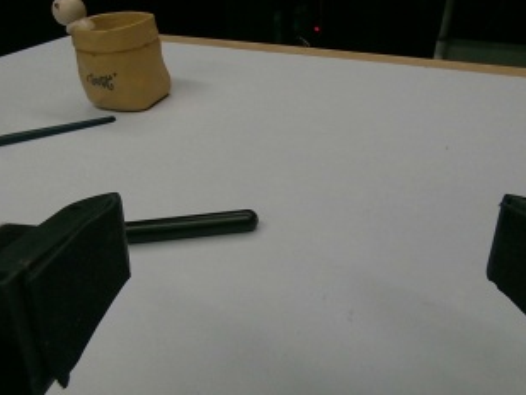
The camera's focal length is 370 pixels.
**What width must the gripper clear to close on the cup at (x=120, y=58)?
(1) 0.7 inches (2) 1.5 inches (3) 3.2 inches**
(3)

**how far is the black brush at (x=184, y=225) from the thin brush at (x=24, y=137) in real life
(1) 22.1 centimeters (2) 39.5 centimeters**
(1)

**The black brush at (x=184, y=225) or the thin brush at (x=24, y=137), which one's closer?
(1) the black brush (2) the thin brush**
(1)

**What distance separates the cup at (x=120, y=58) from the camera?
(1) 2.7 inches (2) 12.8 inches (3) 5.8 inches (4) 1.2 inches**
(2)

